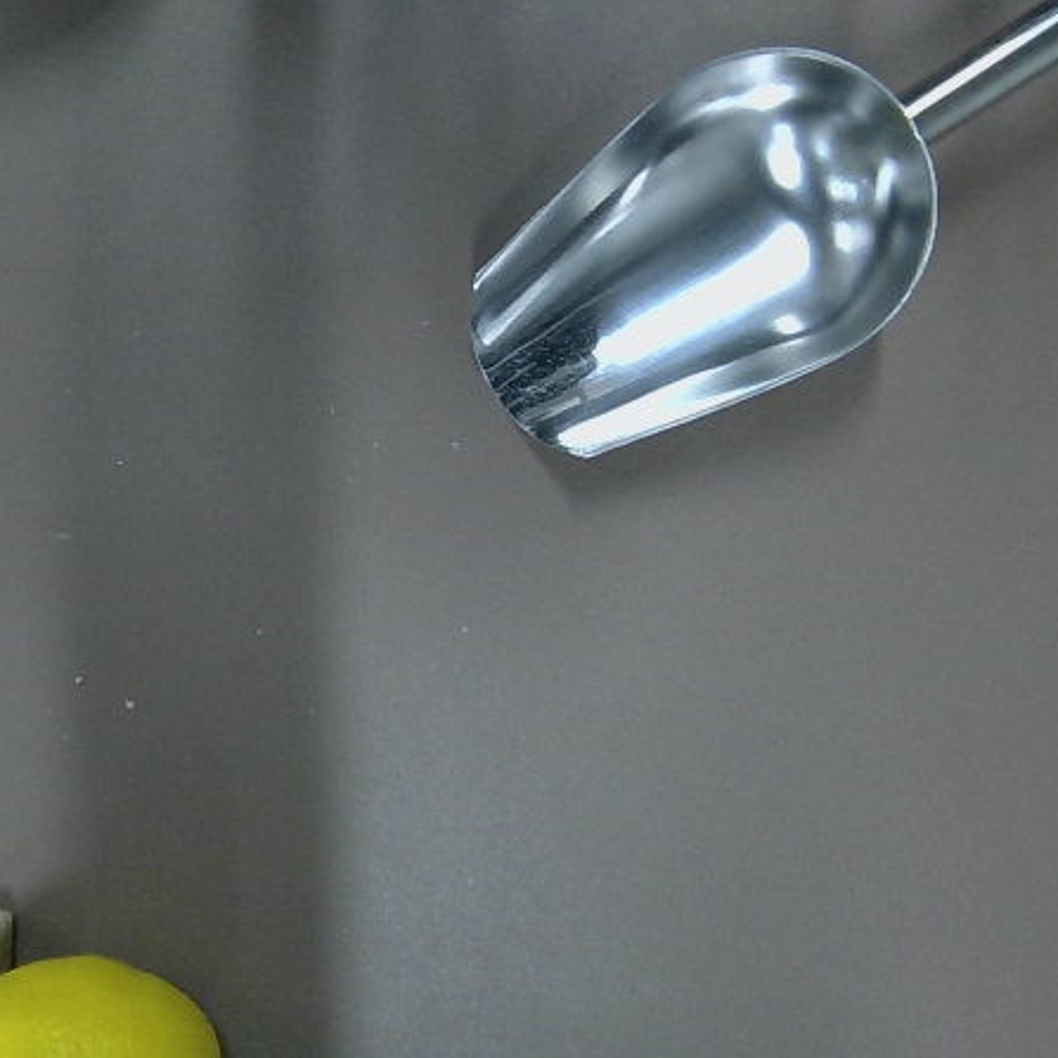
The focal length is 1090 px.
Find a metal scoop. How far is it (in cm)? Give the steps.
Pixel: (746, 235)
Edges: (761, 50), (922, 264)
Apparent span = √((922 − 761)² + (264 − 50)²) = 268 px
True span ≈ 8.2 cm
Depth = focal length × true span ÷ apparent span = 1090 × 8.2 ÷ 268 = 33.4 cm
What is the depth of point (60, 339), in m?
0.374
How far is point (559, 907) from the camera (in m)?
0.373
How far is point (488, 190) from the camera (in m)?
0.370
